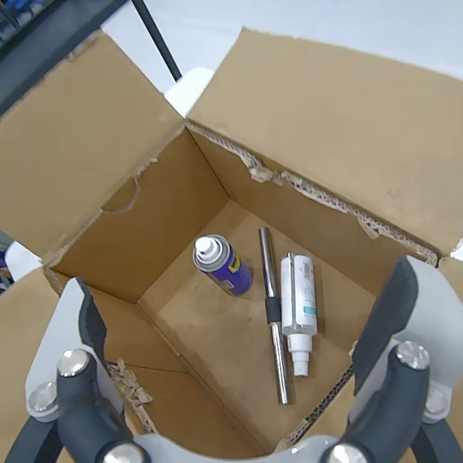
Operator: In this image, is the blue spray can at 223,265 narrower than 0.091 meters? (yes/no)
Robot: Yes.
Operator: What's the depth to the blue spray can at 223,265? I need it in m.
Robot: Roughly 0.323 meters.
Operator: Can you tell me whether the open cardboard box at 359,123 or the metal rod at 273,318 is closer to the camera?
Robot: The open cardboard box.
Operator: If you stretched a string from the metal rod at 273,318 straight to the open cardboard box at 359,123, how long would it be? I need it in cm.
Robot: Roughly 22.7 centimeters.
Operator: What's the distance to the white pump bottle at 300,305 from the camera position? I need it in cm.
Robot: Roughly 33.4 centimeters.
